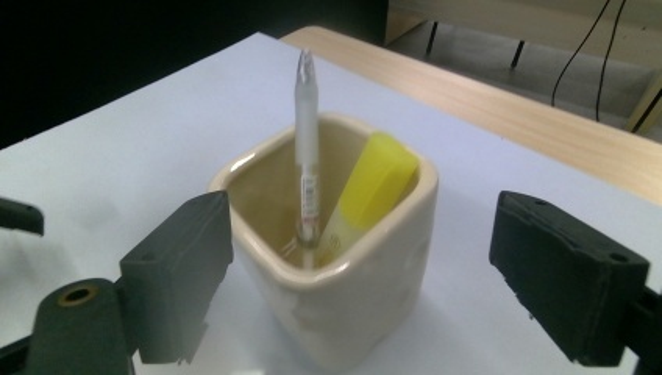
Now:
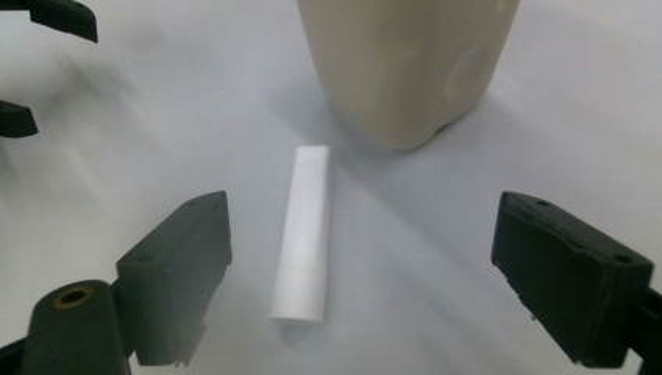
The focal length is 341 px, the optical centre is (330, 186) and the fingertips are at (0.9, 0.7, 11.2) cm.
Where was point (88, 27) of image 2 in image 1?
[35, 224]
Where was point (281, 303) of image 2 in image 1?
out of view
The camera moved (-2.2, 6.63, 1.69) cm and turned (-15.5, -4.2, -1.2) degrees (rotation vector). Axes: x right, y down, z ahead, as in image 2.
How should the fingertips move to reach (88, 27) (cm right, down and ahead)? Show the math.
Same point in image 1: (35, 224)
Lens distortion: small
Corrected for the turn = (35, 224) rotated by (15.5, 4.2, 1.2) degrees = (74, 126)
Disparity in y = 126 - 27 = 99 px
Pixels from centre = 126 - 186 = -60 px
Depth = (focal length * move down - pixels from centre * move ahead) / disparity = (341 * 6.63 - (-60) * 1.69) / 99 = (2260.83 - (-101.4)) / 99 = 2362.23 / 99 = 23.9 cm
Right of the camera: about -17.2 cm
Down from the camera: about -11.3 cm
Offset = (right, down, depth) - fingertips = (-17.2, -11.3, 23.9) - (0.9, 0.7, 11.2) = (-18.1, -12.0, 12.7) cm
Between the fingers? no
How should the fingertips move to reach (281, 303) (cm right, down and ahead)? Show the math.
Same point in image 1: out of view, so can't triangulate
Depth by eye: about 14.2 cm
Right of the camera = (x - centre x) * depth / focal length = (281 - 330) * 14.2 / 341 = -2.0 cm
Down from the camera = (y - centre y) * depth / focal length = (303 - 186) * 14.2 / 341 = 4.9 cm
Offset = (right, down, depth) - fingertips = (-2.0, 4.9, 14.2) - (0.9, 0.7, 11.2) = (-2.9, 4.2, 3.0) cm
Between the fingers? no
